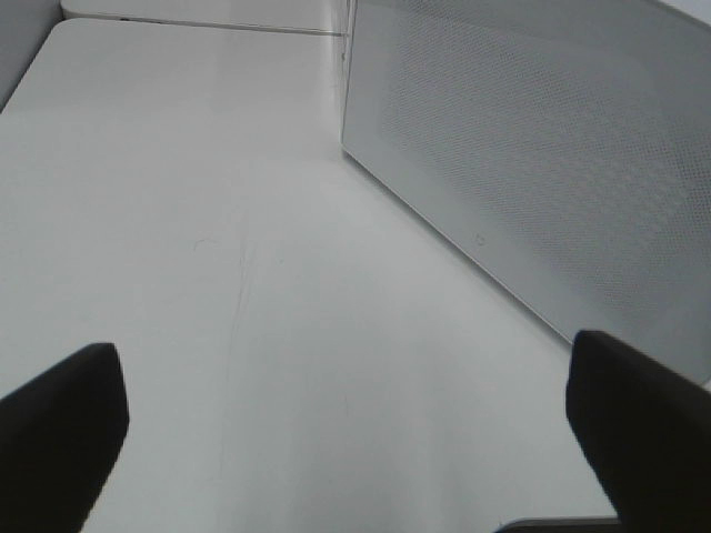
| the white microwave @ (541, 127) separation from fingertips (millimeters) | 288 |
